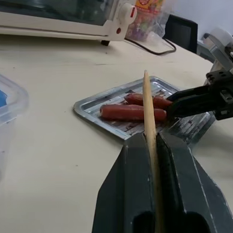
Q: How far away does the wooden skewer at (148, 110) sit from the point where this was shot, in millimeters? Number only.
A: 117
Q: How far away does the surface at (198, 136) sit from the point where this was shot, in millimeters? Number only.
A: 320
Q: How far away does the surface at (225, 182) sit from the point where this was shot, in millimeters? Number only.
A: 255
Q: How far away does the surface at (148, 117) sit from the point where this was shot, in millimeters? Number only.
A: 111
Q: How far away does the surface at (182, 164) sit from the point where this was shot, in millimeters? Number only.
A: 68
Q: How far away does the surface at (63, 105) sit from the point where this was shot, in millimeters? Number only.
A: 288
